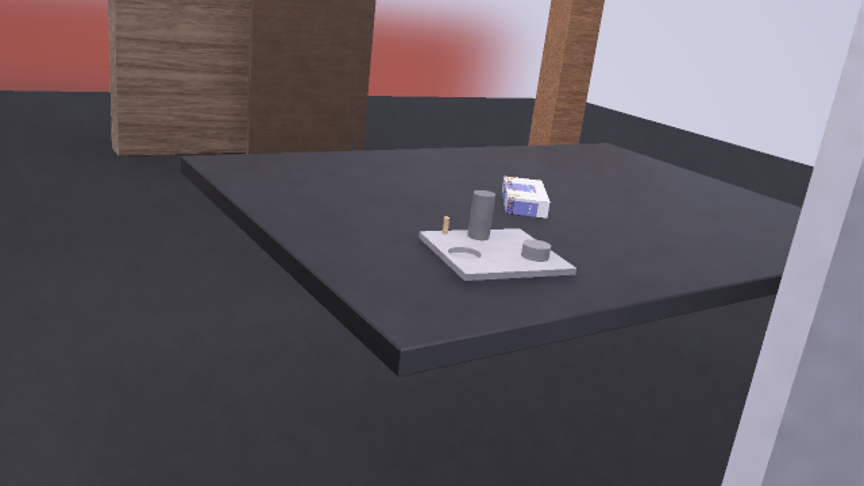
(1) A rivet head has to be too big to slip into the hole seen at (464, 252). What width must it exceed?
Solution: about 4.1 cm
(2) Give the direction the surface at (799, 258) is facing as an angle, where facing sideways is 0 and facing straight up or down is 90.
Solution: about 0 degrees
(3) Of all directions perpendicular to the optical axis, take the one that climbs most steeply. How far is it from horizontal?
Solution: about 70 degrees
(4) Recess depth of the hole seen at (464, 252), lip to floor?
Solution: about 0.7 cm
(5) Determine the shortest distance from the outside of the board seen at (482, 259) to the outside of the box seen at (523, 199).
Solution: about 9.2 cm
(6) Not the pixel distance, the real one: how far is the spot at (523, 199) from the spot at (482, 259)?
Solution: about 24.3 cm
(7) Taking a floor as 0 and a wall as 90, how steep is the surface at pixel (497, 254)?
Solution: about 0 degrees
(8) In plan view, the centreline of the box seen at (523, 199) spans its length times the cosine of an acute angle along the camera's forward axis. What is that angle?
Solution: about 0 degrees
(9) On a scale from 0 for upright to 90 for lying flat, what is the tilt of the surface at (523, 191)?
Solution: about 89 degrees
